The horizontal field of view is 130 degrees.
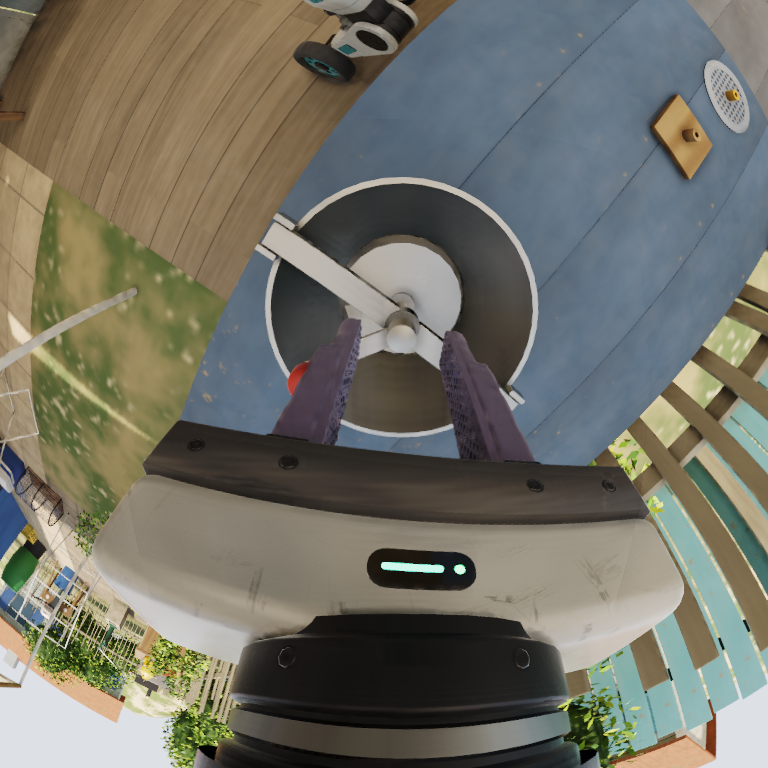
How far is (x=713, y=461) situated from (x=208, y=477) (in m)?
2.195

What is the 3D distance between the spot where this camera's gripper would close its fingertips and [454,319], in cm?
13.1

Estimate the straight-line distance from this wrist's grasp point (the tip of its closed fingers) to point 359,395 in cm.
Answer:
12.4

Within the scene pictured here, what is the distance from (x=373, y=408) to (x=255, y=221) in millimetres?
1054

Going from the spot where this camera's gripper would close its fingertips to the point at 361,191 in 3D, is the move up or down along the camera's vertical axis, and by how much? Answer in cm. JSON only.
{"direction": "up", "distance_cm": 11.0}

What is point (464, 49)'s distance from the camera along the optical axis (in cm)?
23.1

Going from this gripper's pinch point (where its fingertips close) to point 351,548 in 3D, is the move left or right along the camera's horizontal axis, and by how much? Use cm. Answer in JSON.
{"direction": "left", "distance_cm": 1.6}

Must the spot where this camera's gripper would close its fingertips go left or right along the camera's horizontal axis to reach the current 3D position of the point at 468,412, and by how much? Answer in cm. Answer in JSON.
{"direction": "right", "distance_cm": 2.2}

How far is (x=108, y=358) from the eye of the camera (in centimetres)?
135.0

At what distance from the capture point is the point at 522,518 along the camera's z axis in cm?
6.4

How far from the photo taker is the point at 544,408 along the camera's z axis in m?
0.444

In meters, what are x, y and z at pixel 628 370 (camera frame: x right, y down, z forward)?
(0.361, -0.020, 0.407)

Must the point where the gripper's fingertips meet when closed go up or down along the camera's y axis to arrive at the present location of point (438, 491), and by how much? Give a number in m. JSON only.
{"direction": "down", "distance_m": 0.049}

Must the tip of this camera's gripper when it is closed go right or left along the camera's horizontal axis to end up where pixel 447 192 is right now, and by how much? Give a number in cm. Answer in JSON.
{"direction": "right", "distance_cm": 3.4}

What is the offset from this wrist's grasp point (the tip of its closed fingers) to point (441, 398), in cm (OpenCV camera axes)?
(4.4, 3.9, 11.0)

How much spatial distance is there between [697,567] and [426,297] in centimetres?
202.7

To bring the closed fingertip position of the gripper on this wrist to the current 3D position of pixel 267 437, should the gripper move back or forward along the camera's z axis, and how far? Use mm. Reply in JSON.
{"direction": "back", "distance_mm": 128}

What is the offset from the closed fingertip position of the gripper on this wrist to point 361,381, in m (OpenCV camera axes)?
(-0.033, 0.023, 0.122)

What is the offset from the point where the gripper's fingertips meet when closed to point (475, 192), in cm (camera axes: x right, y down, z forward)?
(8.9, -18.3, 11.1)

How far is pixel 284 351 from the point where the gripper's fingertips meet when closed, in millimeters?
118
